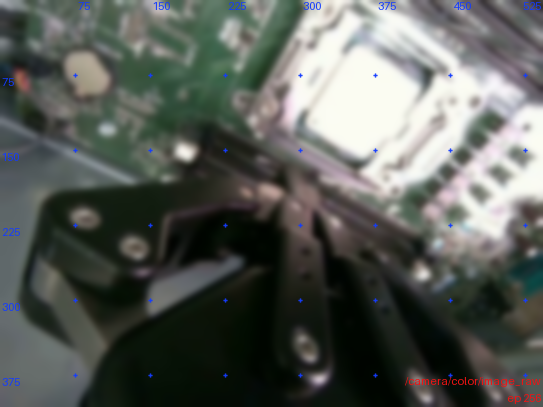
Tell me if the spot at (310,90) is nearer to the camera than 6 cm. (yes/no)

no

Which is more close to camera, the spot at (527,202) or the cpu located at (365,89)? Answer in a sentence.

Of the spot at (527,202) and the cpu located at (365,89), the shallower in depth is the cpu located at (365,89).

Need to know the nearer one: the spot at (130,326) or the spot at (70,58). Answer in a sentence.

Between the spot at (130,326) and the spot at (70,58), the lens is nearest to the spot at (130,326).

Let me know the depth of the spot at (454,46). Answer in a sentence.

Relative to the camera, the spot at (454,46) sits at a depth of 14.3 cm.

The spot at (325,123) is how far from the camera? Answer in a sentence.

The spot at (325,123) is at a depth of 15.6 cm.

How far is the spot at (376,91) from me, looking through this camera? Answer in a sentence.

The distance between the lens and the spot at (376,91) is 14.8 cm.

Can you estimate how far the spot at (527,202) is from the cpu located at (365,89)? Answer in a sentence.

The actual distance between the cpu located at (365,89) and the spot at (527,202) is close to 11.8 cm.

